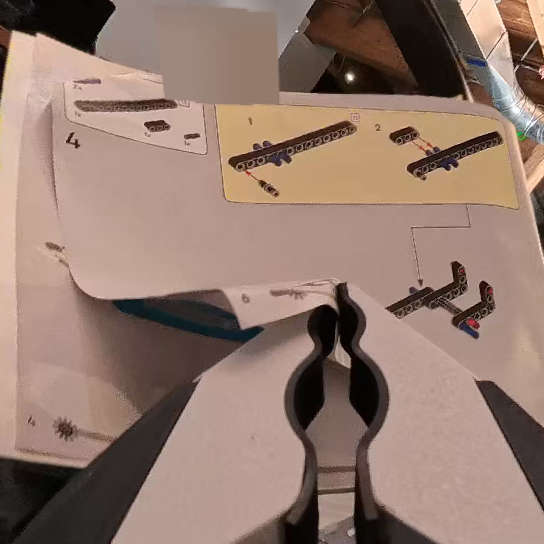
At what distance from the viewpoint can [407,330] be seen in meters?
0.107

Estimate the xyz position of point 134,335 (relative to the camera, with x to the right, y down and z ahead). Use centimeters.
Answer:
(-3.6, 1.8, 13.3)

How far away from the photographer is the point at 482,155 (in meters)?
0.233

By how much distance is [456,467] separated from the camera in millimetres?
69

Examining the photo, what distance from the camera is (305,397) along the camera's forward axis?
9.9 cm

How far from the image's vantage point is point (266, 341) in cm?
10.7

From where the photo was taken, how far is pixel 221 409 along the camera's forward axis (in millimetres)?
88

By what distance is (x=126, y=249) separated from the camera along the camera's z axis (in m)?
0.143

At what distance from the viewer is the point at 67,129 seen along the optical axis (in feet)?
0.515

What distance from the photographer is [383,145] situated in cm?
19.7

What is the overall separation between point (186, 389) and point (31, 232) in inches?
2.81

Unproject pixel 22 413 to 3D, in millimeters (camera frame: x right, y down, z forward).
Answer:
(-55, 33, 113)

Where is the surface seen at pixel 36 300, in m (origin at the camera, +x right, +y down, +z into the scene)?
(-0.057, 0.009, 0.127)
